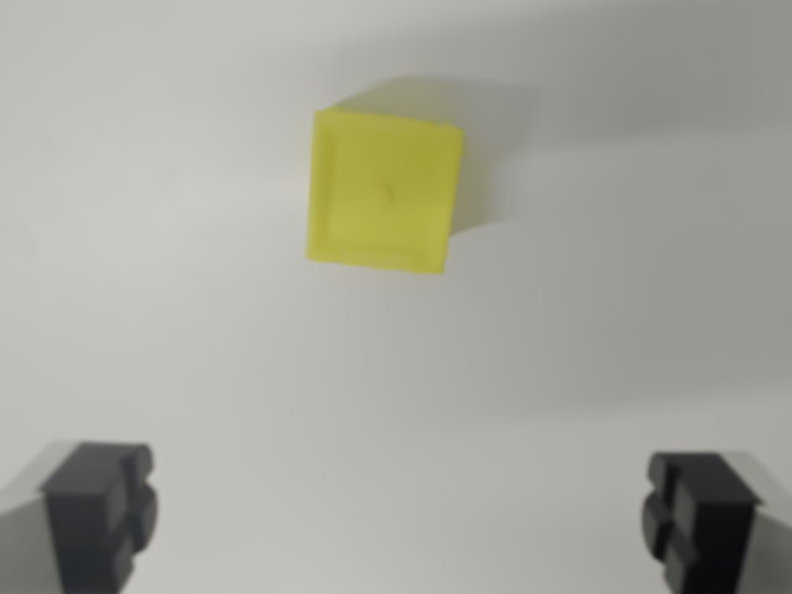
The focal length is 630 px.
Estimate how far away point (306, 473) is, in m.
0.329
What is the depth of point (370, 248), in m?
0.235
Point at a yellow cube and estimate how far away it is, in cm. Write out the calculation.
Pixel: (384, 170)
Edge pixels: (372, 266), (390, 117)
Size in the image = sqrt((390 - 372)**2 + (266 - 117)**2) = 150 px
True size ~ 5.4 cm
Depth = focal length * true size / size in the image = 630 * 5.4 / 150 = 22.7 cm
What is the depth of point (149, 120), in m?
0.268
